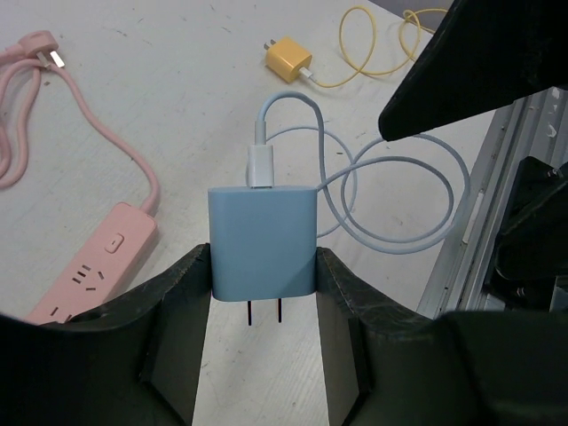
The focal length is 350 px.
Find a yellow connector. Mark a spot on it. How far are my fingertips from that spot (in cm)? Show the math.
Where the fingertips would meet: at (264, 255), depth ≈ 14.9 cm
Yellow connector: at (287, 57), depth ≈ 42.5 cm
Ahead = object depth - fingertip depth = 42.5 - 14.9 = 27.6 cm
Right of the fingertips ≈ 1.7 cm
Down from the fingertips ≈ -21.2 cm
Straight-line distance = √(ahead² + right² + down²) = √(27.6² + 1.7² + (-21.2)²) = 34.8 cm
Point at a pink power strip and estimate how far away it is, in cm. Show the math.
Pixel: (91, 280)
Edge pixels: (74, 257), (117, 290)
Apparent size = √((117 - 74)² + (290 - 257)²) = 54 px
Physical size ≈ 4.7 cm
Depth = focal length × physical size / apparent size = 350 × 4.7 / 54 = 30.5 cm
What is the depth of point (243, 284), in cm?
13.0
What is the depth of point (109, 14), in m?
0.445
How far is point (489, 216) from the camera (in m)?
0.412
